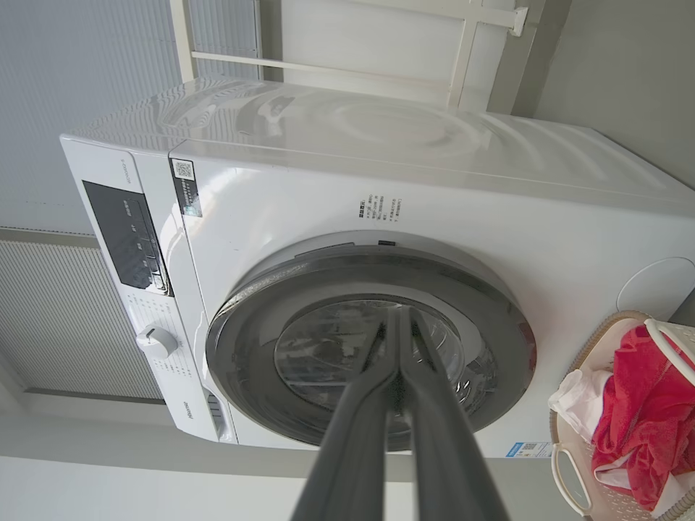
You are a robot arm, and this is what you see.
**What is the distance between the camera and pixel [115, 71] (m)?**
1.247 m from the camera.

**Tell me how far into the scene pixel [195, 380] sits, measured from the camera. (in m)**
The camera is 0.639 m from pixel [195, 380].

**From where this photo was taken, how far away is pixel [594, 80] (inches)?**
The camera is 30.0 in from pixel [594, 80].

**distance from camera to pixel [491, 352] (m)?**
The camera is 0.476 m from pixel [491, 352].

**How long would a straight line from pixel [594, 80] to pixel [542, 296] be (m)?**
They're about 0.617 m apart.

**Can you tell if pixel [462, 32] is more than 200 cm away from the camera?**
No.

